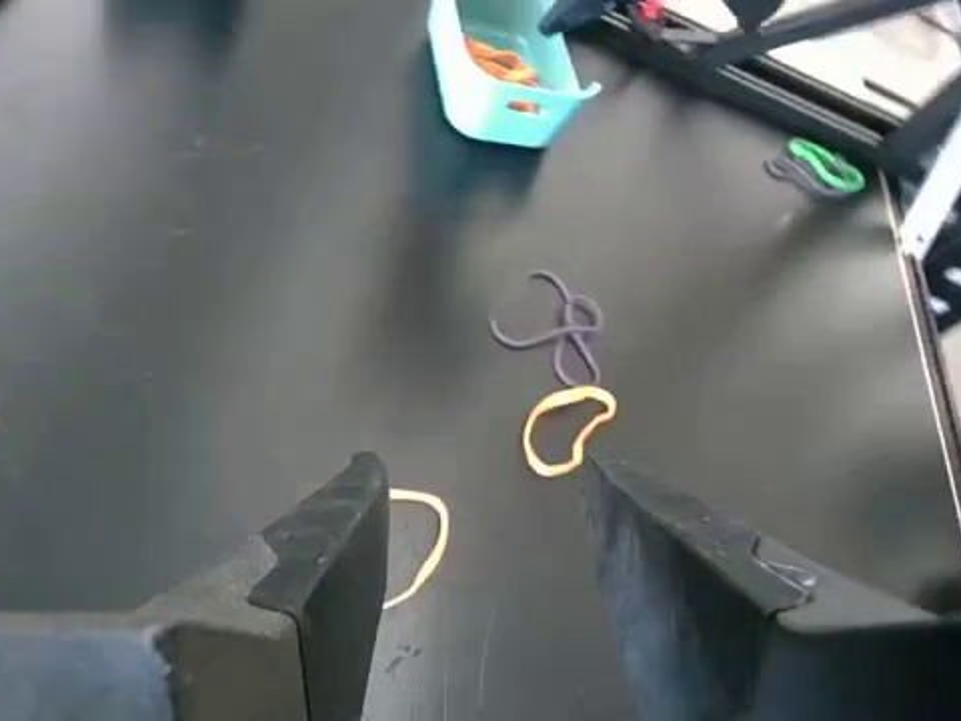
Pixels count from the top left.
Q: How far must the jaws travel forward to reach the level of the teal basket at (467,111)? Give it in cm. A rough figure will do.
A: 37cm
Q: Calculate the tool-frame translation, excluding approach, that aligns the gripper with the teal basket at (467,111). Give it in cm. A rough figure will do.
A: 1cm to the right, then 7cm up
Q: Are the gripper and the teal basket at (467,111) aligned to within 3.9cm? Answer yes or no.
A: No
